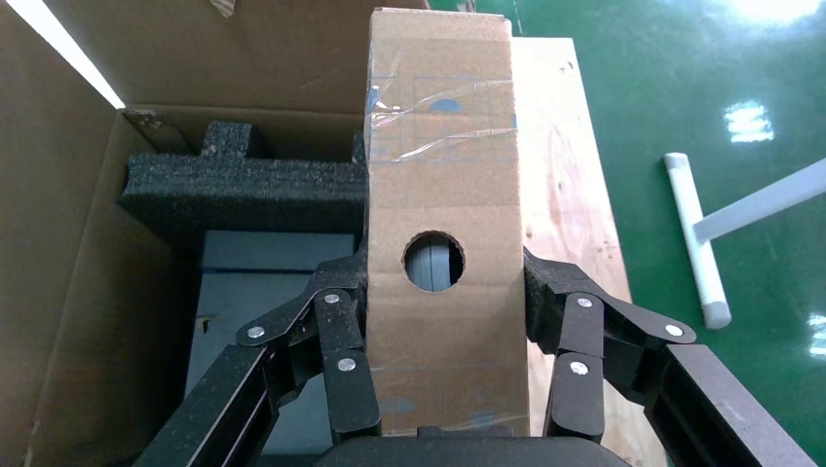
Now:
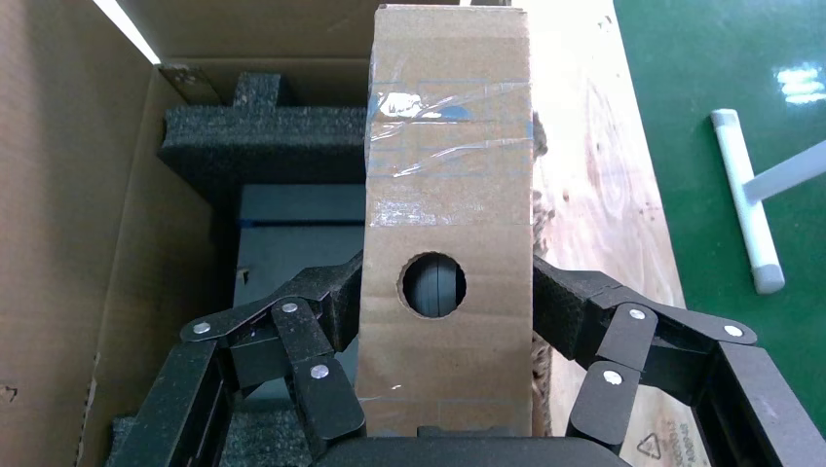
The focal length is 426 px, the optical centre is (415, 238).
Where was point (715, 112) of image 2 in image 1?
[667, 155]
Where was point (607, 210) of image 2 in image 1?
[568, 248]
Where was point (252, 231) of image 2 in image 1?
[215, 278]
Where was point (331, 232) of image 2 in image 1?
[297, 280]
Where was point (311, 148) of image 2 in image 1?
[279, 201]
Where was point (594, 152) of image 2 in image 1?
[556, 191]
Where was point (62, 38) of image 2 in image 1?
[20, 91]
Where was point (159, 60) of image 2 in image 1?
[123, 105]
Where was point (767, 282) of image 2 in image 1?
[715, 318]
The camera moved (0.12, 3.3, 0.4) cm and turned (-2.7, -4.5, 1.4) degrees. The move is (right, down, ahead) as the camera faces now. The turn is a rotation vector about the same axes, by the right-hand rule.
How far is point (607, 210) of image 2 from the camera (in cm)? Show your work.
Match in image 1: (568, 248)
Lens distortion: small
With the camera's turn undone = (568, 248) rotated by (2.7, 4.5, -1.4) degrees = (607, 224)
Parallax in y = 224 - 210 = 14 px
Pixels from centre = 224 - 238 = -14 px
Depth = (focal length · move down - pixels from centre · move ahead) / parallax = (426 · 3.3 - (-14) · 0.4) / 14 = (1405.8 - (-5.6)) / 14 = 1411.4 / 14 = 100.8 cm
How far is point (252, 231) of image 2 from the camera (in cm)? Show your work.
Match in image 1: (215, 278)
Lens distortion: small
With the camera's turn undone = (215, 278) rotated by (2.7, 4.5, -1.4) degrees = (256, 261)
Parallax in y = 261 - 231 = 30 px
Pixels from centre = 261 - 238 = 23 px
Depth = (focal length · move down - pixels from centre · move ahead) / parallax = (426 · 3.3 - 23 · 0.4) / 30 = (1405.8 - 9.2) / 30 = 1396.6 / 30 = 46.6 cm
